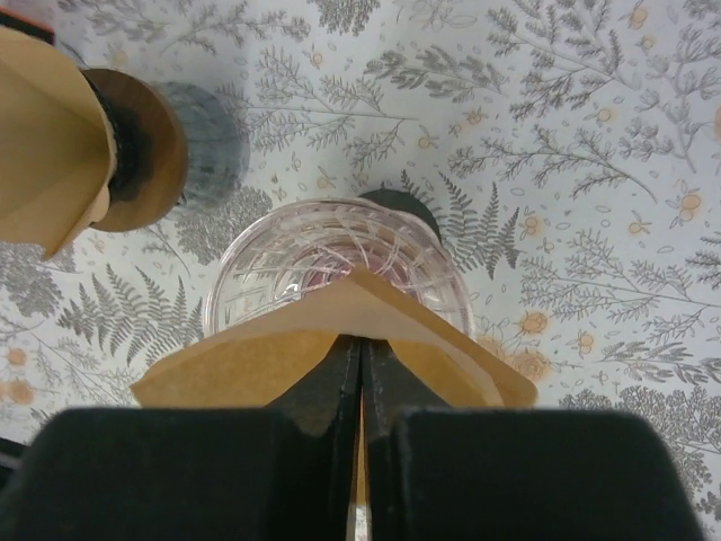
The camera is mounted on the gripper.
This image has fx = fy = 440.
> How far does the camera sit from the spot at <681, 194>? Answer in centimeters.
33.2
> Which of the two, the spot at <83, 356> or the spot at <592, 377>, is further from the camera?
spot at <83, 356>
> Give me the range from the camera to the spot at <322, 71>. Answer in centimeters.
34.9
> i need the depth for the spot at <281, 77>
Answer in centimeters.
35.4
